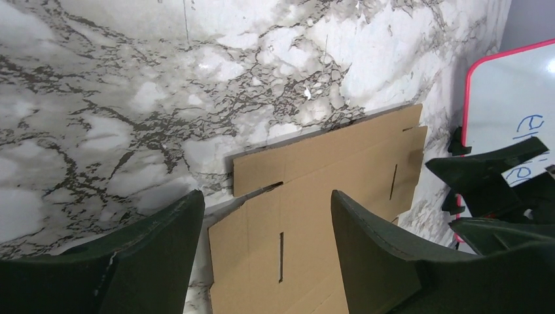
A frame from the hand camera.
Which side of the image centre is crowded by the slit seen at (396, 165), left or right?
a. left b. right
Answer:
b. right
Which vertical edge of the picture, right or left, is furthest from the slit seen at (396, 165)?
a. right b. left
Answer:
b. left
